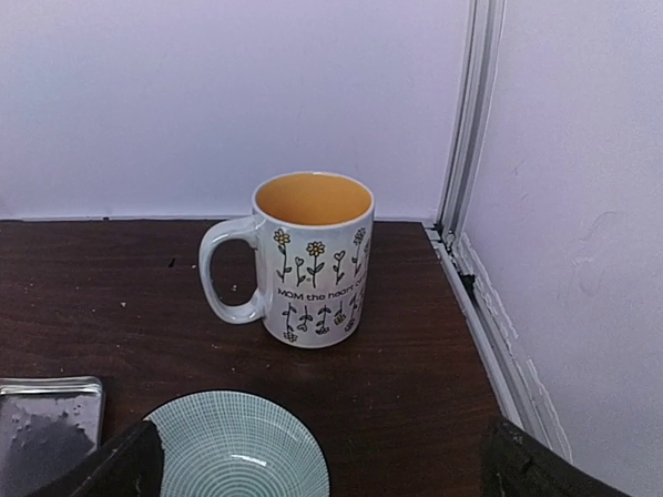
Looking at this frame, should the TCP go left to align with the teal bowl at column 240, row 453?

Yep

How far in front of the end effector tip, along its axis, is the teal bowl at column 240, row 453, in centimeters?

7 centimeters

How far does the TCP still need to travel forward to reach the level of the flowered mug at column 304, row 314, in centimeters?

16 centimeters

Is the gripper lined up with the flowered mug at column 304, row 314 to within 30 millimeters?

Nope

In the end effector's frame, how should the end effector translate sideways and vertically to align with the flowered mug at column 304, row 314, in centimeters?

1 centimeter left, 7 centimeters down

